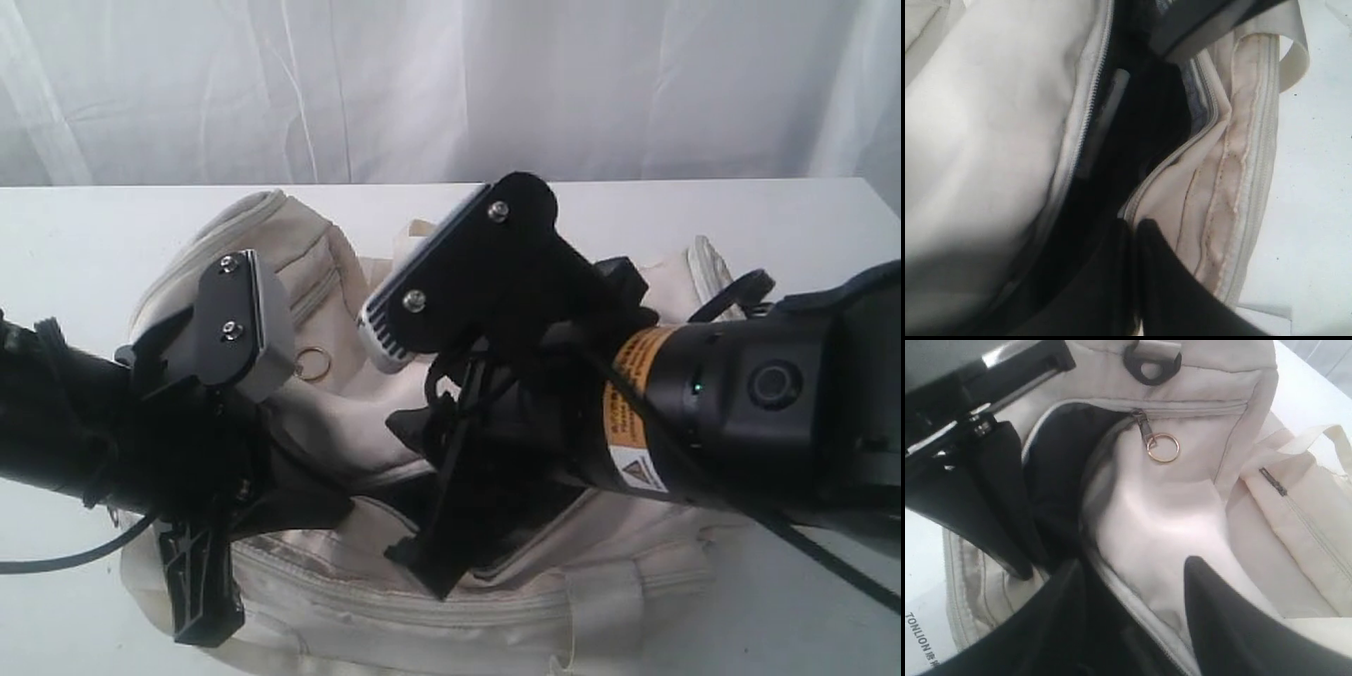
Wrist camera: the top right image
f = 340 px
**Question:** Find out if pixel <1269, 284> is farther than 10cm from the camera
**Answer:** yes

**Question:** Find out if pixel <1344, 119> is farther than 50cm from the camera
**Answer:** no

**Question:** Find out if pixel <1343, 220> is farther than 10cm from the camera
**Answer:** yes

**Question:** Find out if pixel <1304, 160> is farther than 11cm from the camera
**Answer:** yes

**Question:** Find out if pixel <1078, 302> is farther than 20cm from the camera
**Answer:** no

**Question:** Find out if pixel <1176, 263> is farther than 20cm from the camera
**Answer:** no

